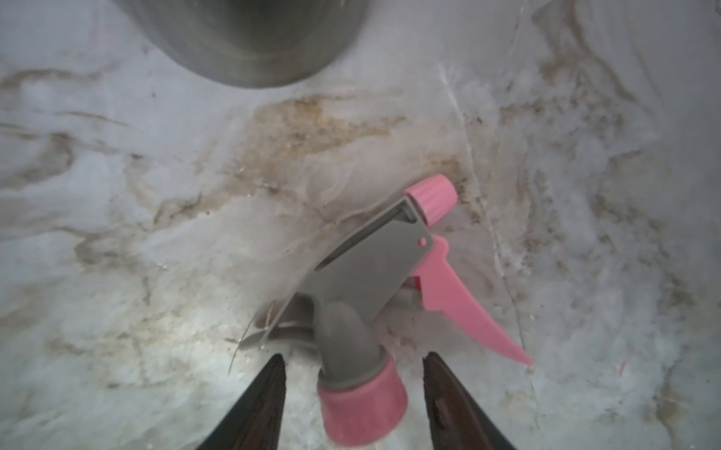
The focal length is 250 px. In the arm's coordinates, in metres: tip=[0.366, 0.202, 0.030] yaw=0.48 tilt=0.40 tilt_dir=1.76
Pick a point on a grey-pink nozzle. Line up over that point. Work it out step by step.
Grey-pink nozzle: pixel (434, 195)
Going straight down, the gripper lands at: (357, 367)
Offset right in the picture ~ 0.029 m
Offset up in the picture ~ 0.060 m
Picture right, in the arm's axes = (cos(yaw), sin(yaw)) = (cos(0.48), sin(0.48)) = (0.887, 0.462)
Picture up, in the arm's axes = (-sin(yaw), cos(yaw)) = (-0.462, 0.887)
Move = offset right * picture right + offset up * picture up = 0.029 * (0.887, 0.462) + 0.060 * (-0.462, 0.887) = (-0.002, 0.067) m
New position = tip + move = (0.366, 0.202) + (-0.002, 0.067) = (0.364, 0.269) m
Length of the move = sqrt((-0.002)**2 + 0.067**2) = 0.067 m
Lined up to begin with (within 0.02 m)? 0.067 >= 0.02, so no
